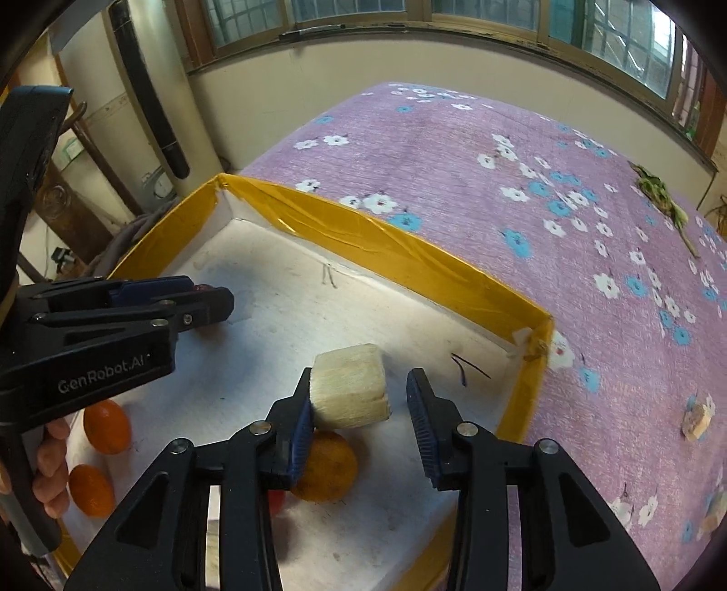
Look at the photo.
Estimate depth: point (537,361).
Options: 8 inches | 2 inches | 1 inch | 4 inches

4 inches

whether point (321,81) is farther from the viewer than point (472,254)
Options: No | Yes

Yes

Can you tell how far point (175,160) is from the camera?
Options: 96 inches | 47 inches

47 inches

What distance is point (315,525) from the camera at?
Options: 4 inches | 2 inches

4 inches

